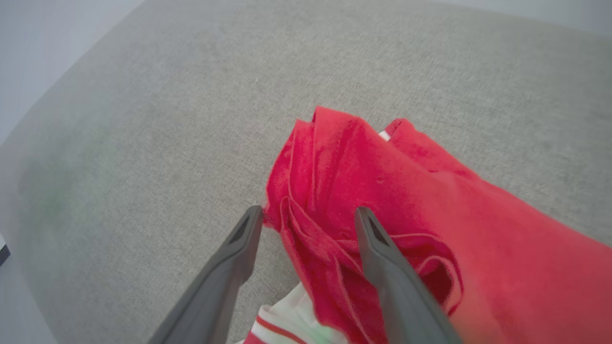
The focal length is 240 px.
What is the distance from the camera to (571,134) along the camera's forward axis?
5.60 inches

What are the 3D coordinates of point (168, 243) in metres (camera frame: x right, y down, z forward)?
(-0.102, 0.055, 0.173)

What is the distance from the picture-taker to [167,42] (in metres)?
0.304

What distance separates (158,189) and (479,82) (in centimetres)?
26.5

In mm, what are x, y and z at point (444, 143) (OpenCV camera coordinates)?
(92, -17, 155)

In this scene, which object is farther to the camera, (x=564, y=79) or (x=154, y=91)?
(x=154, y=91)

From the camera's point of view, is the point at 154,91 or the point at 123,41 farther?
the point at 123,41

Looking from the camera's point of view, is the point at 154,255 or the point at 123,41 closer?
the point at 154,255

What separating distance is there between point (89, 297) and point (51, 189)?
14.1 cm

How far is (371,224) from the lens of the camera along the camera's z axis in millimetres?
89

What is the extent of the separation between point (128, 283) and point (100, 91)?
254 millimetres

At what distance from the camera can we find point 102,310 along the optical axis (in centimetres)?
17.1

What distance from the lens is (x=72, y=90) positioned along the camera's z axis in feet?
1.066

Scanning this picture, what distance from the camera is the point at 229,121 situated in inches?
8.09

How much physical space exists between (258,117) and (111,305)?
7.22 inches

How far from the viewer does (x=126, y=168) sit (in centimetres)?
21.5

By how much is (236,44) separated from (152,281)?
0.790ft

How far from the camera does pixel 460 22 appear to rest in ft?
0.703

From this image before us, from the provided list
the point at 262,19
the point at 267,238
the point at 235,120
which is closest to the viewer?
the point at 267,238

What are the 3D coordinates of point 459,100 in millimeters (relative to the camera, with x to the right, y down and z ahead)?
(110, -50, 168)

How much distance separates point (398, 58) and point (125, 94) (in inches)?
11.72

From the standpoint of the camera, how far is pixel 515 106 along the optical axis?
0.520 ft

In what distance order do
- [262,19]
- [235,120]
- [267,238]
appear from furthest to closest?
1. [262,19]
2. [235,120]
3. [267,238]
